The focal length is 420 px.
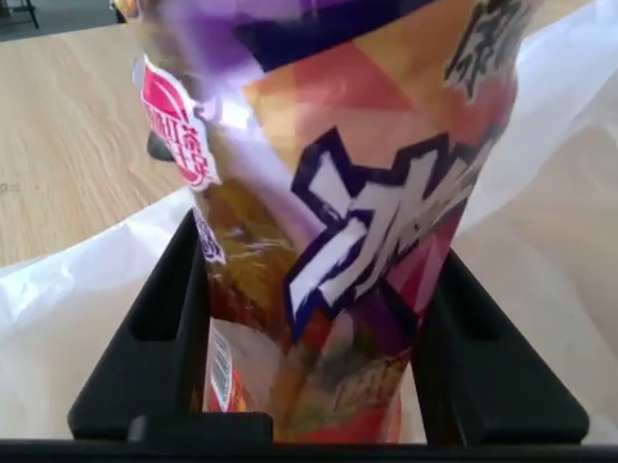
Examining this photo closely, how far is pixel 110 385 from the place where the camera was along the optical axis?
6.8cm

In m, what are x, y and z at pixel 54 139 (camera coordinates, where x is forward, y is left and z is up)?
(0.328, 0.208, 0.075)

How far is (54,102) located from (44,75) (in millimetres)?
93

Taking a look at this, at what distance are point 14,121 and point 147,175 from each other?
0.590 ft

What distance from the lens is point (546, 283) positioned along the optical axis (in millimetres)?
172

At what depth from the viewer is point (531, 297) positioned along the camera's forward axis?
0.17m

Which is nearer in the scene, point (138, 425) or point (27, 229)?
point (138, 425)

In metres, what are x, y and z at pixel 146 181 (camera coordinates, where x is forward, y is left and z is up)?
(0.278, 0.111, 0.033)

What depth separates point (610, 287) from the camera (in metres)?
0.17

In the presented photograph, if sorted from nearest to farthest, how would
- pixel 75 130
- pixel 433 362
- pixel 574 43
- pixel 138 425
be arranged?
pixel 138 425, pixel 433 362, pixel 574 43, pixel 75 130

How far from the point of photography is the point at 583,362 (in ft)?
0.50

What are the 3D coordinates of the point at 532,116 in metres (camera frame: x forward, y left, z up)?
(0.168, -0.085, 0.044)

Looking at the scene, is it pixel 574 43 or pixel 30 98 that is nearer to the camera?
pixel 574 43

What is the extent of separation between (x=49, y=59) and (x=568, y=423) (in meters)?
0.59

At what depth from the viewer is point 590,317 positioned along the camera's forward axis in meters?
0.17

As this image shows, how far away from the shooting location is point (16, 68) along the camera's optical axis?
462 millimetres

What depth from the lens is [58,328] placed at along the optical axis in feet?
0.43

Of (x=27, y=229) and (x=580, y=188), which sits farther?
(x=27, y=229)

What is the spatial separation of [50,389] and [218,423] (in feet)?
0.31

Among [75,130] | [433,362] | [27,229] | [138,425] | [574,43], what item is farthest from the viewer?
[75,130]

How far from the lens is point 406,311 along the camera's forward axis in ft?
0.27

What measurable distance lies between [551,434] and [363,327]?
32 millimetres

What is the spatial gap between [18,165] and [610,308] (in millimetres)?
364
